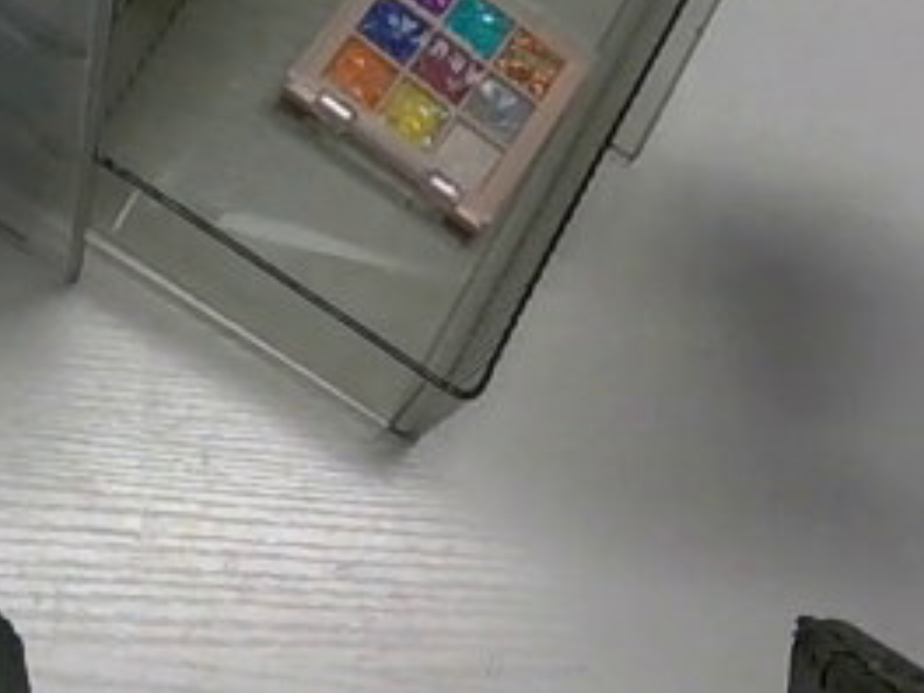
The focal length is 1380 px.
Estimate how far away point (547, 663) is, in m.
0.385
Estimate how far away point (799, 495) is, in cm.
42.1
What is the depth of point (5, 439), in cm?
35.4
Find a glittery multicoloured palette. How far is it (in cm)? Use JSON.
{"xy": [432, 75], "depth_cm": 40.1}
